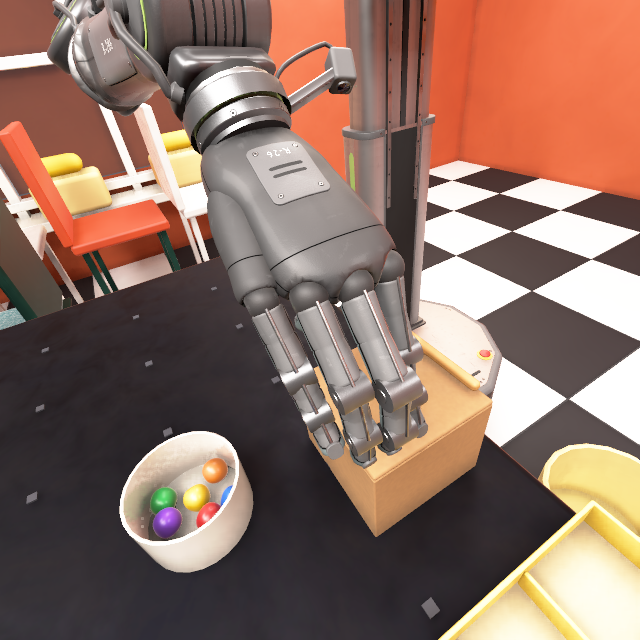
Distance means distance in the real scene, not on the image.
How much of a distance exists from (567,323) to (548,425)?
61.4 centimetres

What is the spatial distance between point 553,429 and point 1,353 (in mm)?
1495

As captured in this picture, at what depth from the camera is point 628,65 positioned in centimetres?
231.2

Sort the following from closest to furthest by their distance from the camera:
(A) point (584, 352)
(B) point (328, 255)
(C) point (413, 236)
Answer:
(B) point (328, 255) → (C) point (413, 236) → (A) point (584, 352)

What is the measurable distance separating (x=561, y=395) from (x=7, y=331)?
162.4 centimetres

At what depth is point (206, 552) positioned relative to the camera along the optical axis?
315 mm

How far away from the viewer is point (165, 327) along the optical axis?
0.64m

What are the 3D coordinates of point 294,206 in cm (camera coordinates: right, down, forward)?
(-1.3, -5.8, 18.6)

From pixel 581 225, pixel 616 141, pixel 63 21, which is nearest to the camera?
pixel 63 21

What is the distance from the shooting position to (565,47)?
2.56 meters

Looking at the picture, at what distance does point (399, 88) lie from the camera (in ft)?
2.73

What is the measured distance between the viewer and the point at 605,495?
3.290 feet

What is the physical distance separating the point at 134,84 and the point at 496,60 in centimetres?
371.3

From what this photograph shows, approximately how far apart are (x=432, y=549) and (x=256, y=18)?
421 mm

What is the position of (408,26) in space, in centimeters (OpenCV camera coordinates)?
(18.9, -62.6, 76.9)

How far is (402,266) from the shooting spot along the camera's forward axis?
0.635 ft

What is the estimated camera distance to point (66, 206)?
1887 millimetres

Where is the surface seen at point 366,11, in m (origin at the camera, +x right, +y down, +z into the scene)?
(0.093, -0.619, 0.724)

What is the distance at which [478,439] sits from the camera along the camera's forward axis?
34.3 centimetres

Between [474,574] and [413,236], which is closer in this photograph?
[474,574]

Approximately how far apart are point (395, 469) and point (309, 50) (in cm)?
31.6

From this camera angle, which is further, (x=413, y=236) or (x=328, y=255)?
(x=413, y=236)

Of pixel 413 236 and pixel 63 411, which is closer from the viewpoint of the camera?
pixel 63 411
